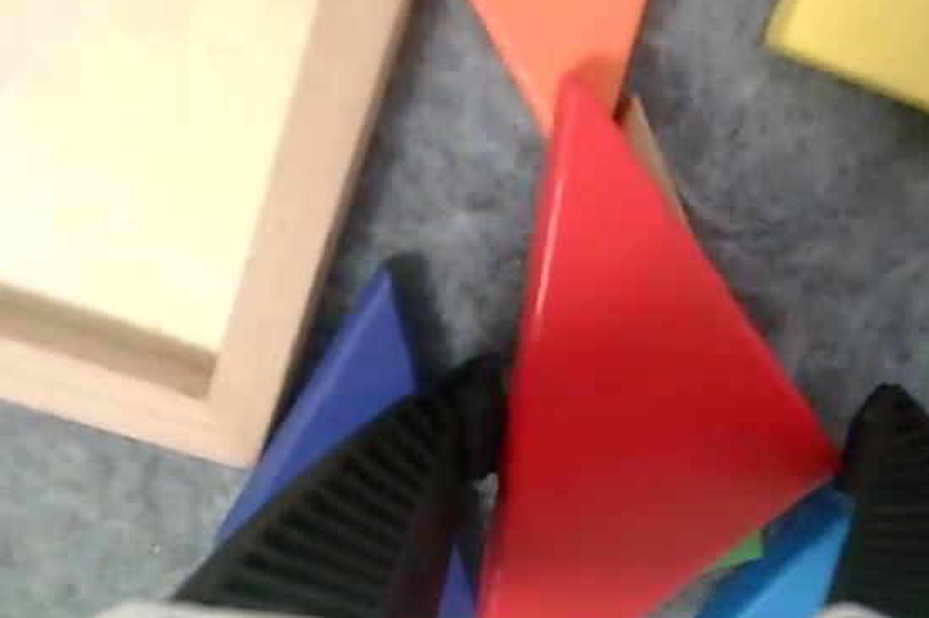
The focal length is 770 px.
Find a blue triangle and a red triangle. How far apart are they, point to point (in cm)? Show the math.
Blue triangle: pixel (764, 607), depth ≈ 12.9 cm
Red triangle: pixel (662, 436), depth ≈ 11.0 cm
Gap across the image ≈ 3.9 cm
Depth gap = 12.9 - 11.0 = 1.9 cm
Straight-line distance = sqrt(gap across the image^2 + depth gap^2) = sqrt(3.9^2 + 1.9^2) = 4.3 cm
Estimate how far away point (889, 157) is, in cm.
11.7
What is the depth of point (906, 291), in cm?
12.3
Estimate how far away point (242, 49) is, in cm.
11.3
